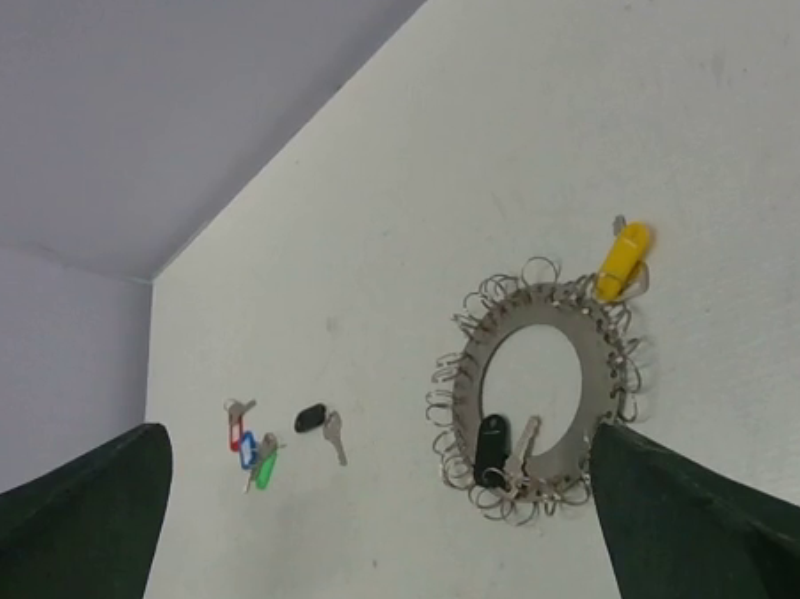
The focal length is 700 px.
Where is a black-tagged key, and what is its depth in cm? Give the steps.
Position in the image: (494, 442)
Opposite edges: (488, 487), (497, 415)
Span in the image = sqrt((497 - 488)**2 + (487 - 415)**2) = 73 px
Real span ~ 4.7 cm
Distance from the camera = focal length * real span / span in the image = 700 * 4.7 / 73 = 45.1 cm
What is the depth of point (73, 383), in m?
1.003
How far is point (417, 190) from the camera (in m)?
0.585
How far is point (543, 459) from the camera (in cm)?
42.3
